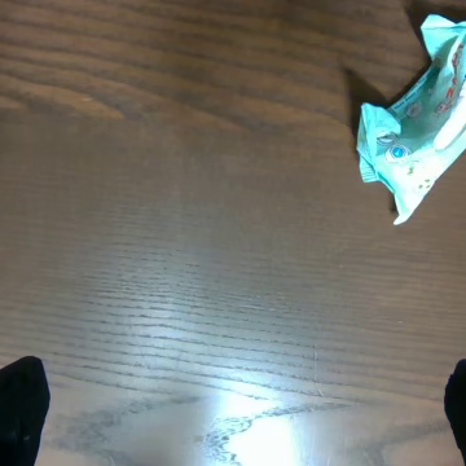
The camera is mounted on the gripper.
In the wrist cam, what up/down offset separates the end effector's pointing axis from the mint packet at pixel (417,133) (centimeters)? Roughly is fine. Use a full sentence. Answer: In the end effector frame, the vertical misalignment between the approach axis and the mint packet at pixel (417,133) is 2 cm up.
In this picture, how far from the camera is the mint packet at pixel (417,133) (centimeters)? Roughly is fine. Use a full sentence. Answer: The z-distance from the camera to the mint packet at pixel (417,133) is 24 cm.
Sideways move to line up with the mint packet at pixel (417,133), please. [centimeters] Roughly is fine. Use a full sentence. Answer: Laterally, the mint packet at pixel (417,133) lies away from the gripper tips by 10 cm to the right.
